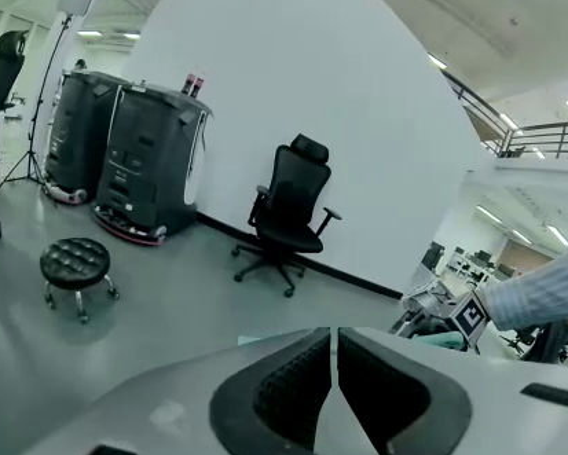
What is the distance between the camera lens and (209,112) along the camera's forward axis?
153.9cm

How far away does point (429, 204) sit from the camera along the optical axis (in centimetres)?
174.9

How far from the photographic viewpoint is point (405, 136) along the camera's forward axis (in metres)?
1.610

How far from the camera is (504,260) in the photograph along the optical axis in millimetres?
4104

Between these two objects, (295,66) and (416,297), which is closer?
(416,297)

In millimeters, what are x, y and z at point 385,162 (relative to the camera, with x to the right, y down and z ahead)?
(921, -610, 1712)

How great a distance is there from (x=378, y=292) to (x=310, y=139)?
176.5cm

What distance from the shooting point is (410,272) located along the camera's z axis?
6.561 feet

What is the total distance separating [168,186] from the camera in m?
1.455

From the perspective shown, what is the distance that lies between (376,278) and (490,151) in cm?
358.6

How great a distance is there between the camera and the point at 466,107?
98.77 inches

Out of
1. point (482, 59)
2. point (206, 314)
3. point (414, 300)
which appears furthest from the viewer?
point (482, 59)

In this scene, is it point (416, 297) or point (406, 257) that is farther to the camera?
point (406, 257)

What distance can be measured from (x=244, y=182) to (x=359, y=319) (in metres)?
1.603

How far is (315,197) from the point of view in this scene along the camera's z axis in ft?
5.953

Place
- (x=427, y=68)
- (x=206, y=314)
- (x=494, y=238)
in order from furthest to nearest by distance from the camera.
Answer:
1. (x=494, y=238)
2. (x=427, y=68)
3. (x=206, y=314)

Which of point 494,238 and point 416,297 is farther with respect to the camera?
point 494,238

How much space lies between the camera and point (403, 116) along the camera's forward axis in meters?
1.555

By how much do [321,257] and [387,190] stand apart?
3.089 feet

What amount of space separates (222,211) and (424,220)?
6.744 feet

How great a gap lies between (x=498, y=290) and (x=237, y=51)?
2280mm

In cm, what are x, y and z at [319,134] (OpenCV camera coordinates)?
(29.5, -83.6, 173.5)

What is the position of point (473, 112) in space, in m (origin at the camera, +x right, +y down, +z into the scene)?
(3.348, -2.193, 2.503)
